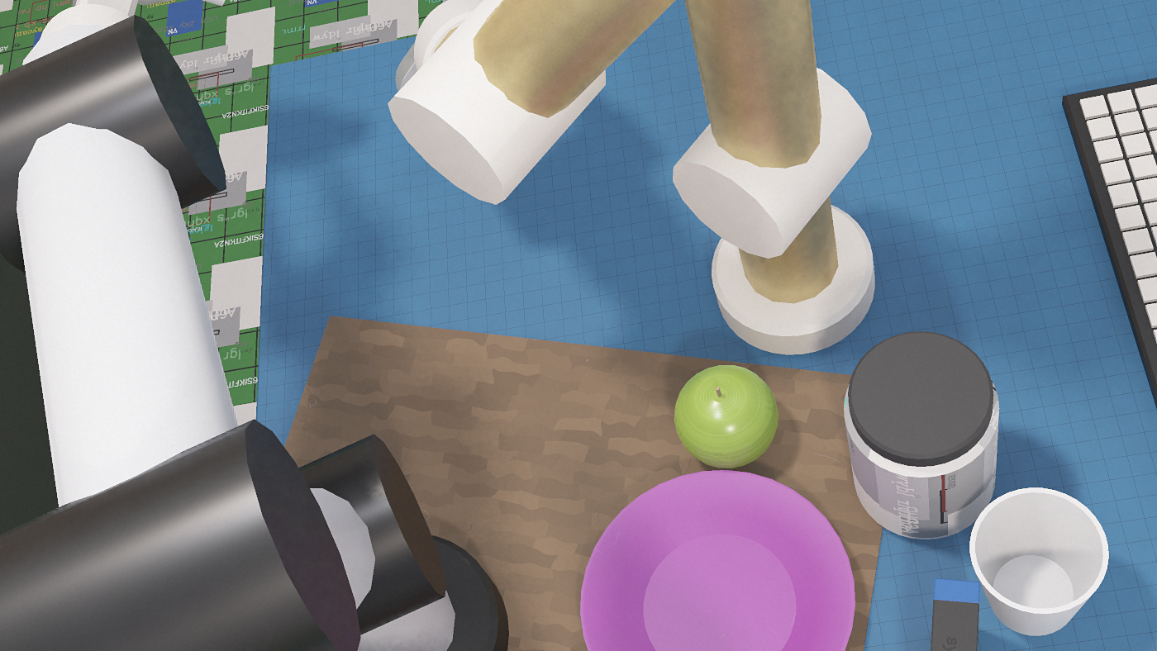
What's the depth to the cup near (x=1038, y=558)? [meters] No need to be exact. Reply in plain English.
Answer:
The cup near (x=1038, y=558) appears at a camera distance of 0.93 m.
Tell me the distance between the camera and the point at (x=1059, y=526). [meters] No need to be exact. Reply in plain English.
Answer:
The camera is separated from the point at (x=1059, y=526) by 0.89 m.
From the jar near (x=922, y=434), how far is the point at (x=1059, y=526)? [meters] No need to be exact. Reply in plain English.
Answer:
The direct distance between the jar near (x=922, y=434) and the point at (x=1059, y=526) works out to 0.11 m.
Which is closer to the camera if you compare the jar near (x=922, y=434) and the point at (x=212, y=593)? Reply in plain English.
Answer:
Depth-wise, of the jar near (x=922, y=434) and the point at (x=212, y=593), the nearer is the point at (x=212, y=593).
